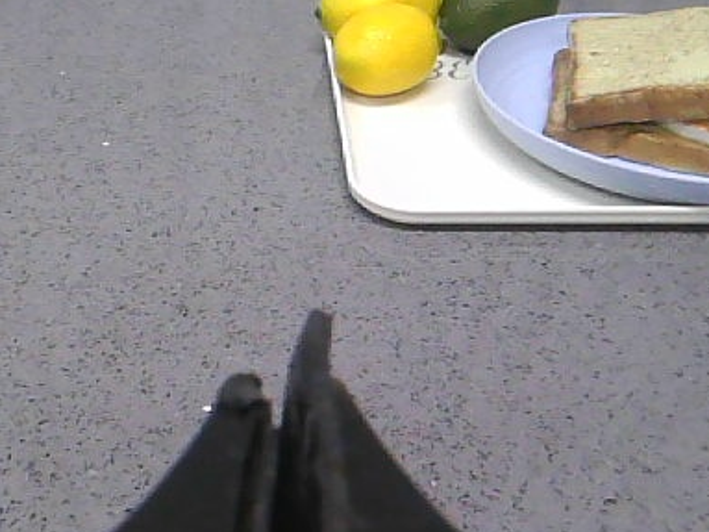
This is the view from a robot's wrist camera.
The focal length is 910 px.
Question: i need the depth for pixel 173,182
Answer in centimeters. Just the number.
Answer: 50

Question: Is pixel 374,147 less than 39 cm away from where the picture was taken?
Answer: No

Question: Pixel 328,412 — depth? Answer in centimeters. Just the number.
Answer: 11

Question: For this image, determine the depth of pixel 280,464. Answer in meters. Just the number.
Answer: 0.11

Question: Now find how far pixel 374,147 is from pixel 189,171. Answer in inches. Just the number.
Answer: 4

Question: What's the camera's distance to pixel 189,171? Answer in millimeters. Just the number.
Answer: 507

